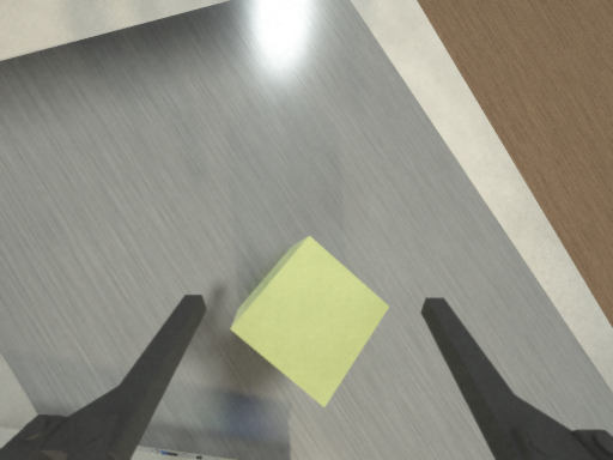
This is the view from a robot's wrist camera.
Query: Need to know how much deeper the surface at 444,188 is than the cube at 310,319.
Result: about 8.7 cm
Query: Need to know how much deeper the surface at 598,147 is than the surface at 1,46.
Result: about 163.0 cm
Query: Which of the surface at 489,29 and the surface at 498,320 is at the front, depth-wise?
Result: the surface at 498,320
Query: How far is the cube at 310,319 away from the surface at 444,188?
Result: about 15.5 cm
Query: How far away does the surface at 408,318 sit from the point where this was shot?
Result: about 15.4 cm
Query: Range to the surface at 445,272?
Result: about 16.6 cm
